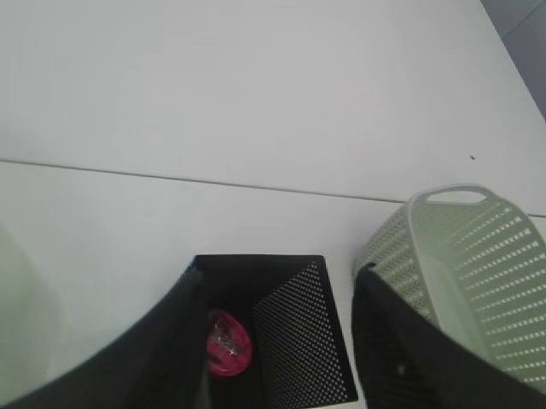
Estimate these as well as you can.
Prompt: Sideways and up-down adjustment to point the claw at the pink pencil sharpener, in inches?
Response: Left 1.2 inches, down 4.5 inches.

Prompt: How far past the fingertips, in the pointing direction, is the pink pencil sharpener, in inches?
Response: ~4.5 inches.

